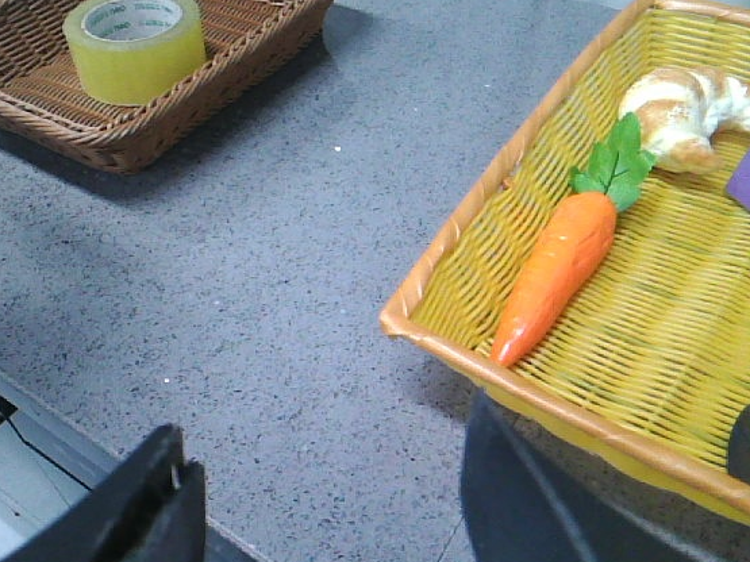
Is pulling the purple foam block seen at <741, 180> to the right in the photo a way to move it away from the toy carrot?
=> Yes.
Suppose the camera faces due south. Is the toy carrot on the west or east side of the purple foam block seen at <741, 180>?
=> East.
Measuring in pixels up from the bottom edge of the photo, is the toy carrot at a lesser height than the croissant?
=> Yes.
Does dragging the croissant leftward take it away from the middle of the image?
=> No.
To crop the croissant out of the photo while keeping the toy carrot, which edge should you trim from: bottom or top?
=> Top.
